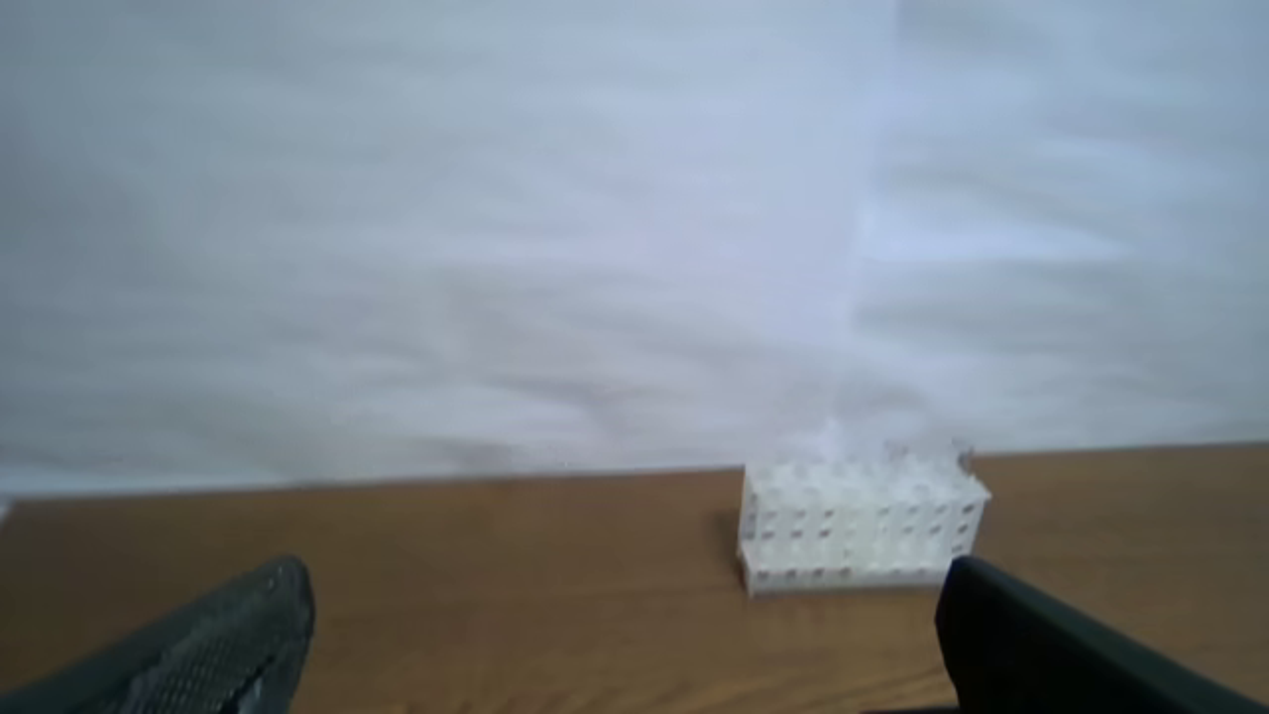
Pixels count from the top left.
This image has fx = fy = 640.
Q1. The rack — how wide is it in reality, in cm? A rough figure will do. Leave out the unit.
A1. 10

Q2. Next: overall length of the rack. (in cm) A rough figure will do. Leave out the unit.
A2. 19

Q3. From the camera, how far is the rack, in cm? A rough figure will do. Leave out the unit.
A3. 49

